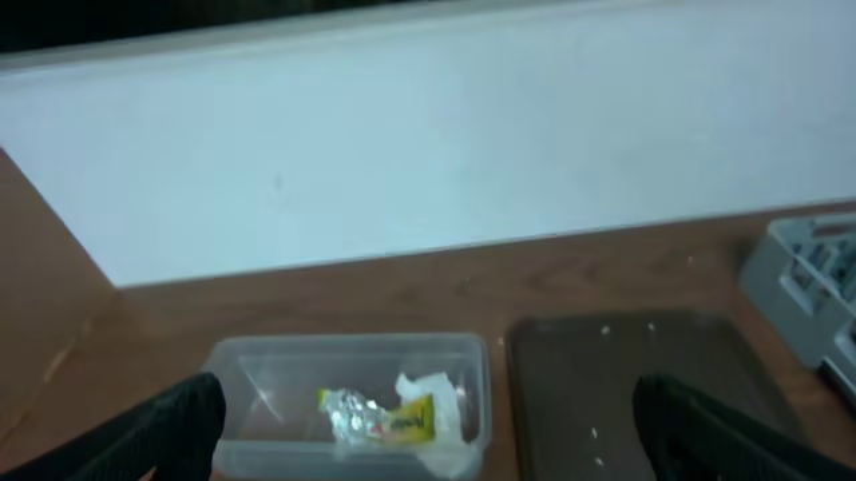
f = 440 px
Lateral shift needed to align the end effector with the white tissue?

Right 16 millimetres

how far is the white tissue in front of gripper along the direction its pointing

210 millimetres

